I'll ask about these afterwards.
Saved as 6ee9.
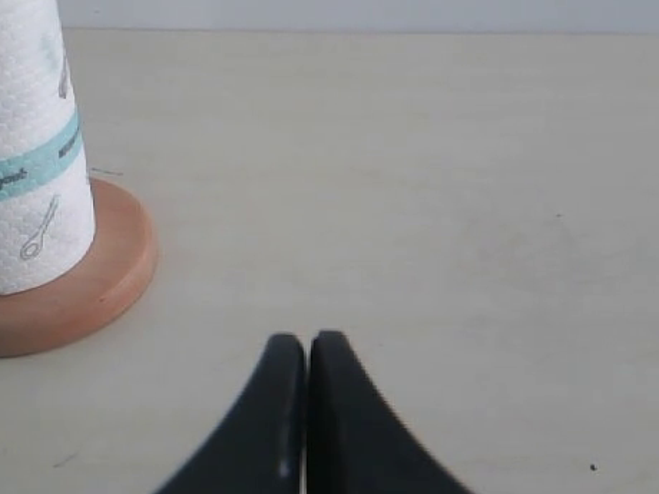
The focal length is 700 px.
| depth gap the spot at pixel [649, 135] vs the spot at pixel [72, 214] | 19.2 centimeters |
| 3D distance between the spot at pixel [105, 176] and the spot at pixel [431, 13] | 35.6 centimeters |
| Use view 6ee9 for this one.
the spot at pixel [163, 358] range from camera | 34.3 centimeters |
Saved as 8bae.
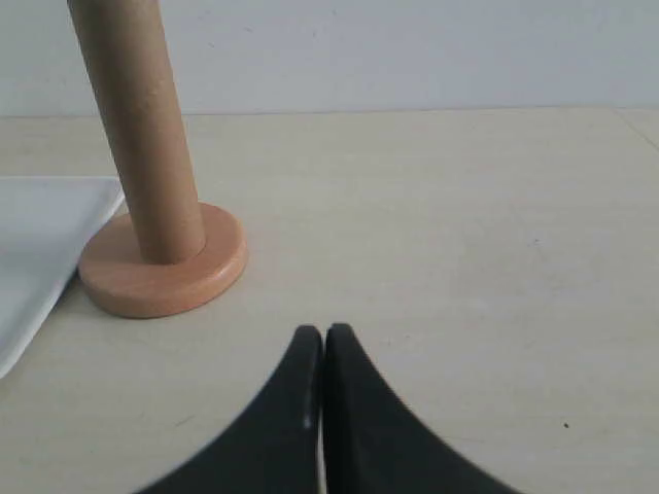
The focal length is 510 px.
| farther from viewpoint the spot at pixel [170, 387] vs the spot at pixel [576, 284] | the spot at pixel [576, 284] |
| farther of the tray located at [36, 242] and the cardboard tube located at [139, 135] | the tray |
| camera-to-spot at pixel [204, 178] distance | 54.0 centimeters |
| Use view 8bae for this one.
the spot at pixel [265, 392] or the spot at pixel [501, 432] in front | the spot at pixel [265, 392] |
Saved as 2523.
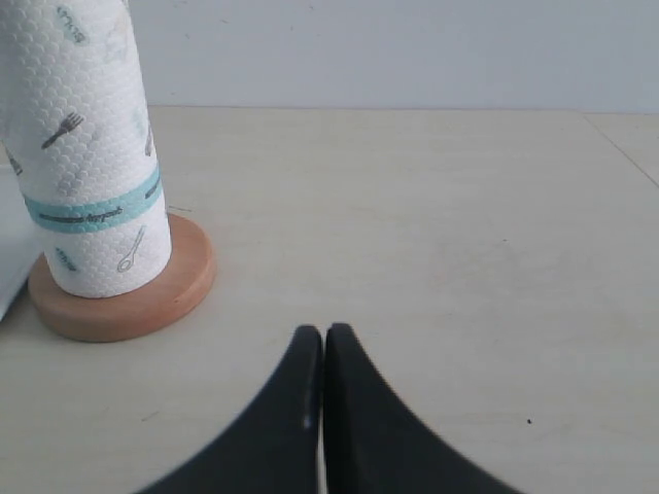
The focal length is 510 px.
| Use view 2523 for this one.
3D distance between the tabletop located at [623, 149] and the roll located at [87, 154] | 57.1 centimeters |
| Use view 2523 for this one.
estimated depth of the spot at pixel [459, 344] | 34.3 centimeters |
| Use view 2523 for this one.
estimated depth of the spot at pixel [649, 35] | 62.2 centimeters |
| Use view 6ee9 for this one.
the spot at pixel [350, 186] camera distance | 46.2 centimeters |
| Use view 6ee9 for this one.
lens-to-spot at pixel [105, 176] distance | 46.1 centimeters |
